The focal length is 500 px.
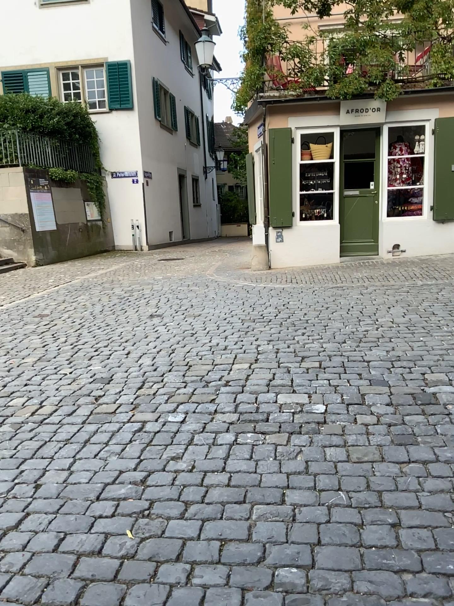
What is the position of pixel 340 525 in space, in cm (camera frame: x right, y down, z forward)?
(45, 90, 201)

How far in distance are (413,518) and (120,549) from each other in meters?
1.18

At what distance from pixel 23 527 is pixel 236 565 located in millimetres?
958

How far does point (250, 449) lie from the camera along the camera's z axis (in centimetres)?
267

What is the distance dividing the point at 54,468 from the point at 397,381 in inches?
88.9

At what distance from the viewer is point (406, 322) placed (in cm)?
491

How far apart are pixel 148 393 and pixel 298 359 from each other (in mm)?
1230

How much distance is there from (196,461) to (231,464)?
189 millimetres

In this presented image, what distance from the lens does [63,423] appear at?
125 inches

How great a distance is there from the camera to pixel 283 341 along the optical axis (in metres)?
4.57

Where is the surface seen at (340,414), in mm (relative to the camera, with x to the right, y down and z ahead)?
(676, 678, 3018)

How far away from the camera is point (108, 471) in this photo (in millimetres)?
2547

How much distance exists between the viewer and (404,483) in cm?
227

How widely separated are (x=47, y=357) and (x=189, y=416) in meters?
2.08

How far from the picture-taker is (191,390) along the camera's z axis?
3562 millimetres

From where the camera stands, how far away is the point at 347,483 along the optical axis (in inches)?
90.4

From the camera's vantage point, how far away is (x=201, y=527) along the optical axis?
81.1 inches

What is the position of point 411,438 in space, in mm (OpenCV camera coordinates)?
(972, 724, 2662)
